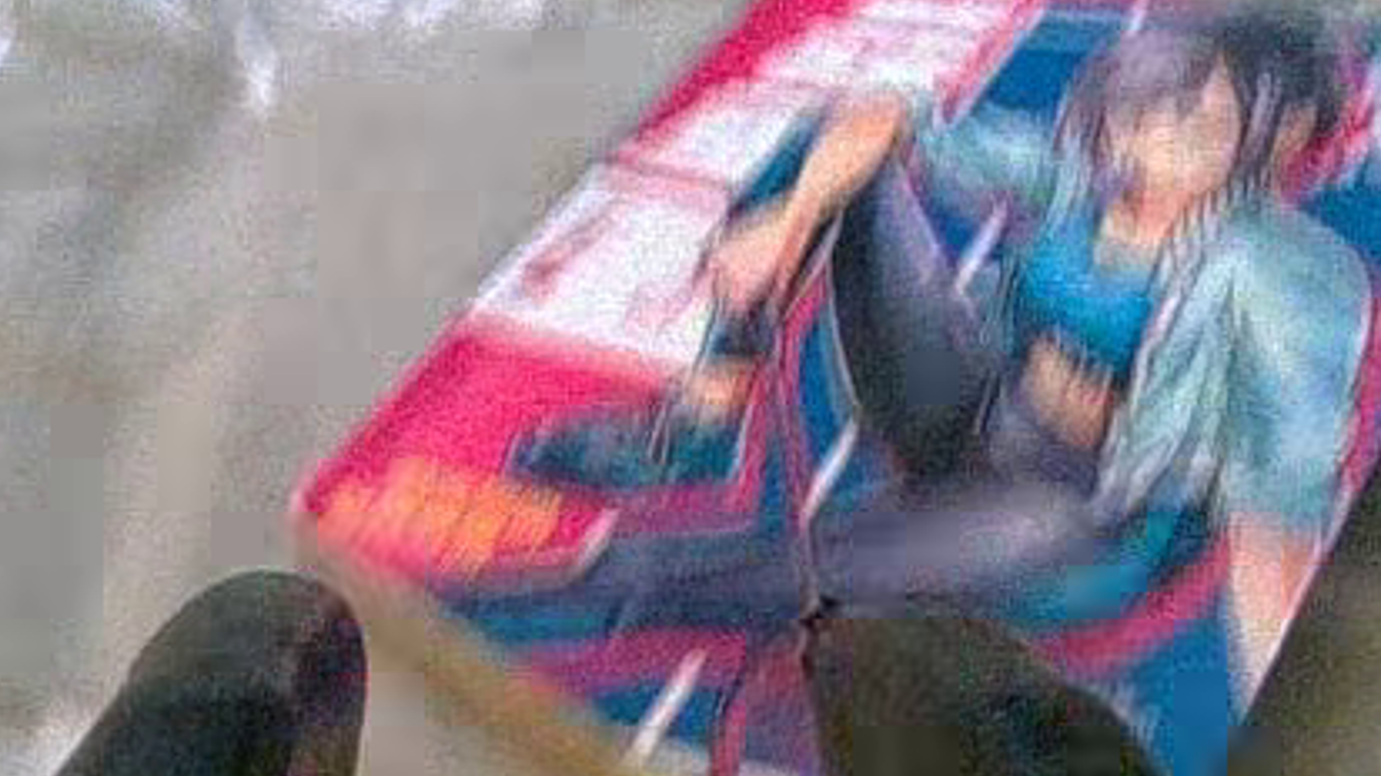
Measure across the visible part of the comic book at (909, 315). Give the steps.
Real size ≈ 12.0 cm
Endpoints: (605, 157), (1332, 535)
Size in pixels = √((1332 − 605)² + (535 − 157)²) = 819 px
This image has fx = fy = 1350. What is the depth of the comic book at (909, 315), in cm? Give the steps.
Depth = focal length × real size ÷ size in pixels = 1350 × 12.0 ÷ 819 = 19.8 cm
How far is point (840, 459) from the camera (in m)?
0.19
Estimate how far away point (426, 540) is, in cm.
18.7
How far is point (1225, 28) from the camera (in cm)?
22.2
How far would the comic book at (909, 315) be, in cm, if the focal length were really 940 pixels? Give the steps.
Depth = focal length × real size ÷ size in pixels = 940 × 12.0 ÷ 819 = 13.8 cm
